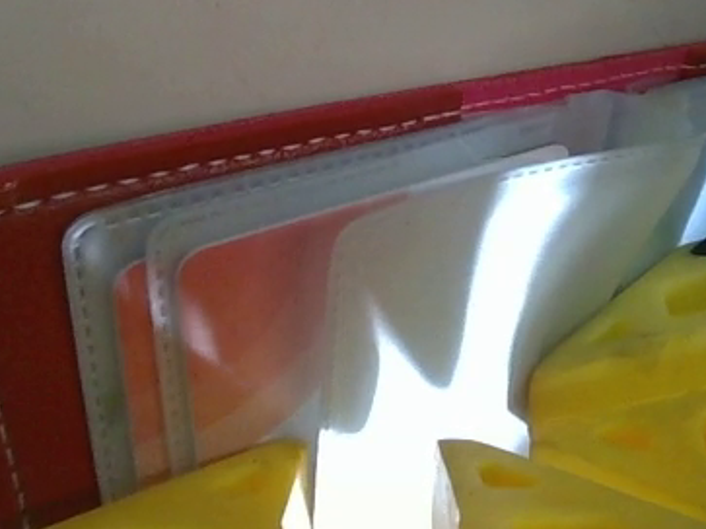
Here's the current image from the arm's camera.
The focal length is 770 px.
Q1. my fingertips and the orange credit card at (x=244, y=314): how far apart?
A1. My estimate: 0.027 m.

